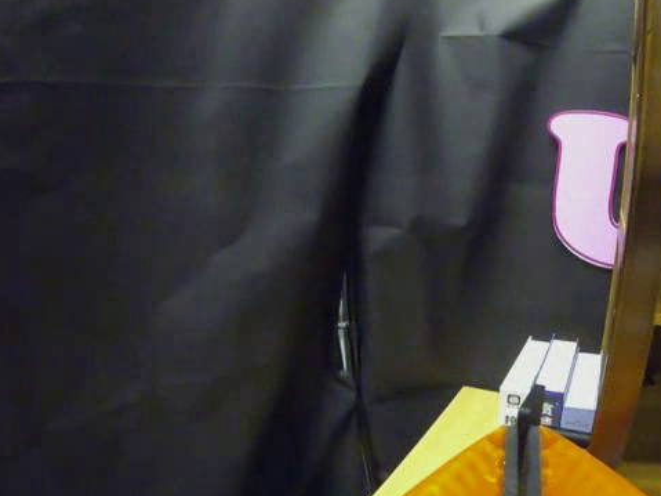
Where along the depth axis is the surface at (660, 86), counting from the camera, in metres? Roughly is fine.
Approximately 0.10 m.
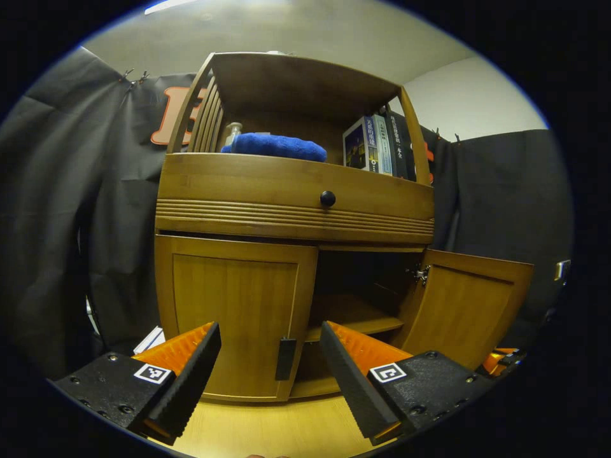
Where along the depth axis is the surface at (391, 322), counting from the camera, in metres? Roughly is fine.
Approximately 0.43 m.
